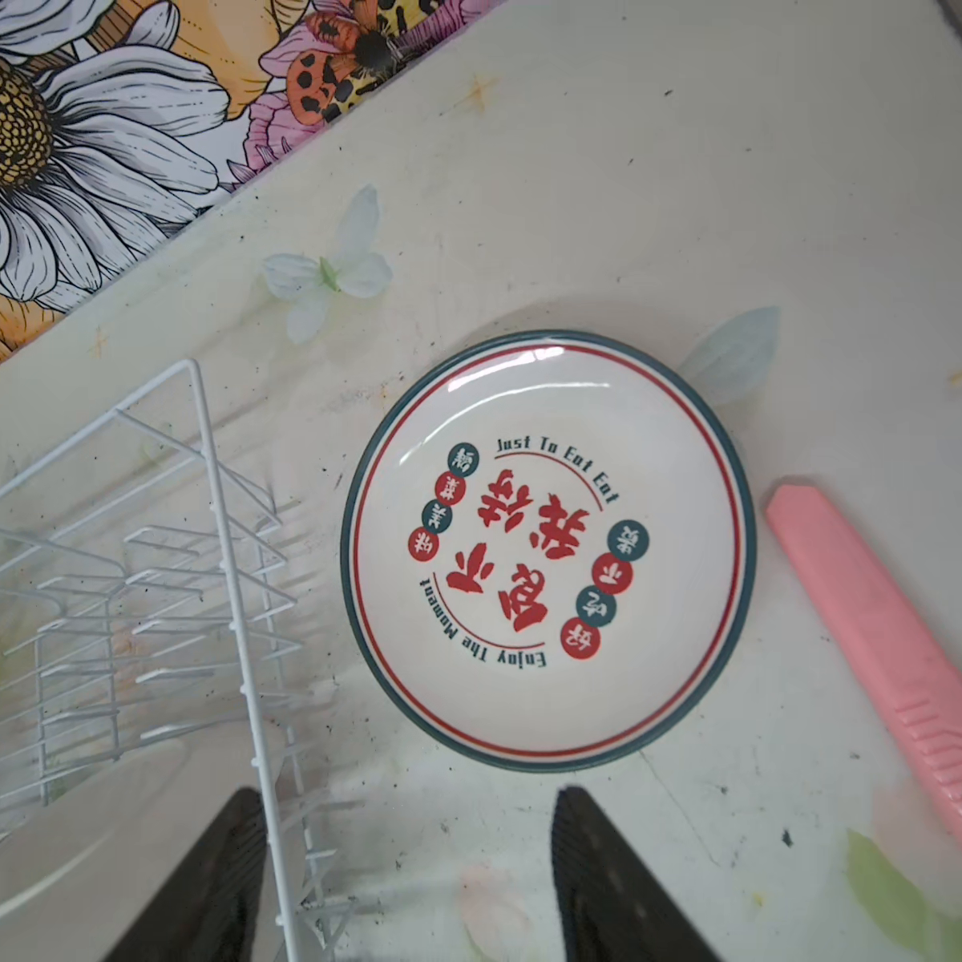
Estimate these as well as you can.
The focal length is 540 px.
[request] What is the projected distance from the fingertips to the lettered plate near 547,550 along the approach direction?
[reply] Still 17.3 cm.
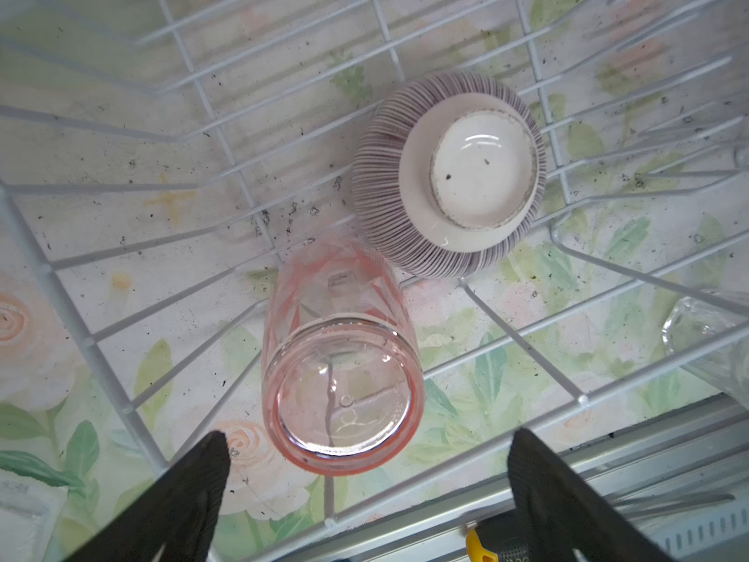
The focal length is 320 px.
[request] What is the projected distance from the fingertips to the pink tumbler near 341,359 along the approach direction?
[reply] Still 2.6 cm.
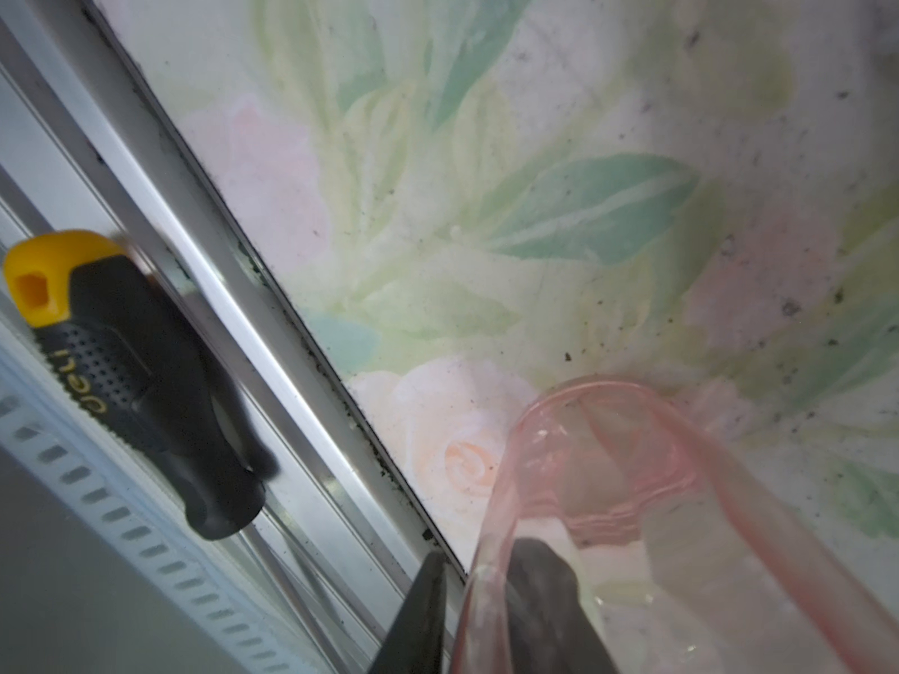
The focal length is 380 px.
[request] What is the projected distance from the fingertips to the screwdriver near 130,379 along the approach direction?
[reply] Still 2.9 cm.
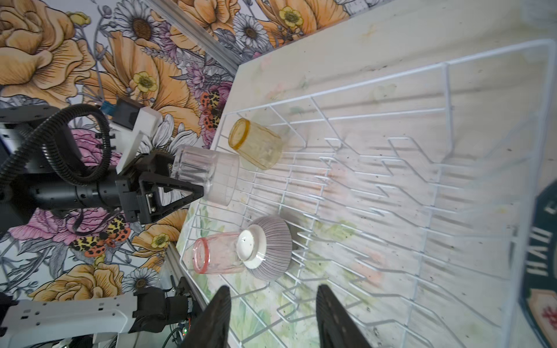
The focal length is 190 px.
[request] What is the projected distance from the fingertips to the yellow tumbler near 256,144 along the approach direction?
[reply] Still 31.4 cm.
